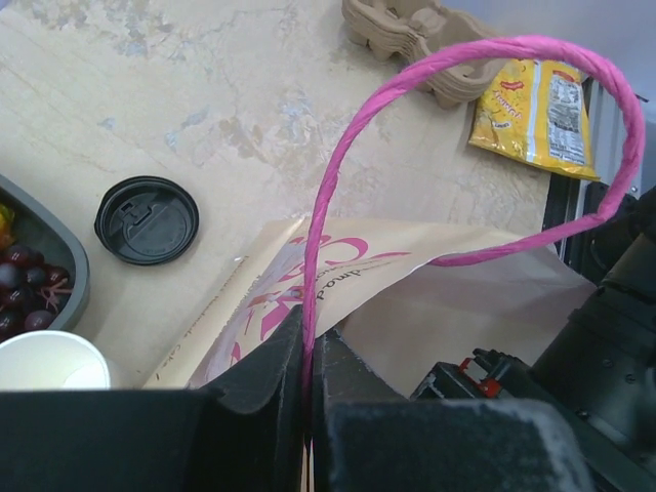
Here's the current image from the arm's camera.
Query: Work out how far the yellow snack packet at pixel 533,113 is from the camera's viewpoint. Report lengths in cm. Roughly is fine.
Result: Roughly 53 cm from the viewpoint.
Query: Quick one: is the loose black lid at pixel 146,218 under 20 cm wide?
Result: yes
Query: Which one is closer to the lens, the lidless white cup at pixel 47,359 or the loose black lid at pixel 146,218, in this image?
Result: The lidless white cup.
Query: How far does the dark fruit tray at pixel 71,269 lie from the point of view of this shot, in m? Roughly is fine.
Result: Approximately 0.36 m.
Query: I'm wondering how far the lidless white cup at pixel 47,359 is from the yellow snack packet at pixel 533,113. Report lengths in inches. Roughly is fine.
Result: My estimate is 23 in.
